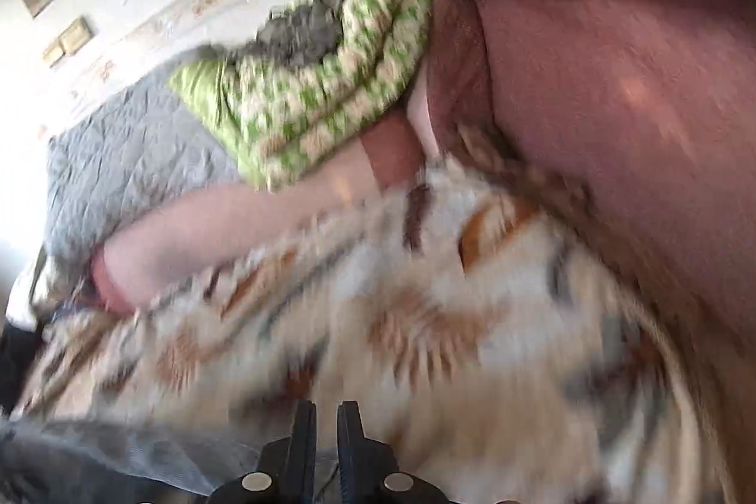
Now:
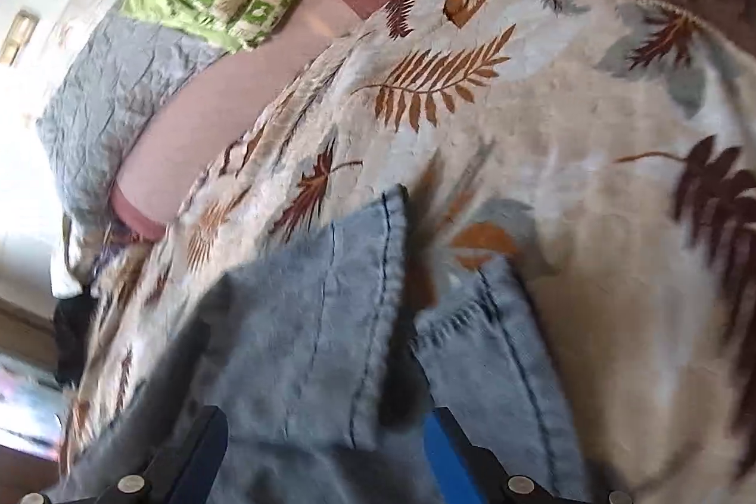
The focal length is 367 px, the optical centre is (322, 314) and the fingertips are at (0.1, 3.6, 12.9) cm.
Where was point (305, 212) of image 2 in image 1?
[285, 412]
